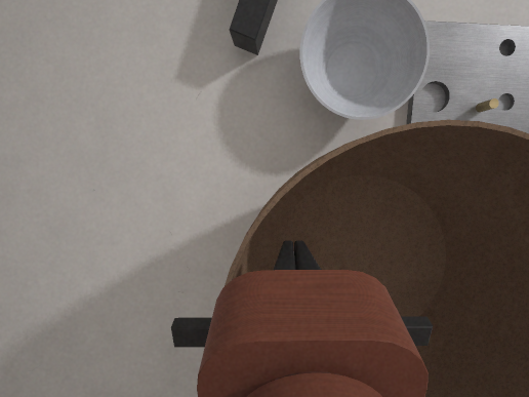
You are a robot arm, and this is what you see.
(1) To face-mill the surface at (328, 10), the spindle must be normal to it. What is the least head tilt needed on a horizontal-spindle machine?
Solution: 23°
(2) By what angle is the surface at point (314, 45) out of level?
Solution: 59°
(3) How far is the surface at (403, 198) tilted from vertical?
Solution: 90°
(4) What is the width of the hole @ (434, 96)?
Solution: 0.02 m
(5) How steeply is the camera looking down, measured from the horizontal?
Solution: 84°
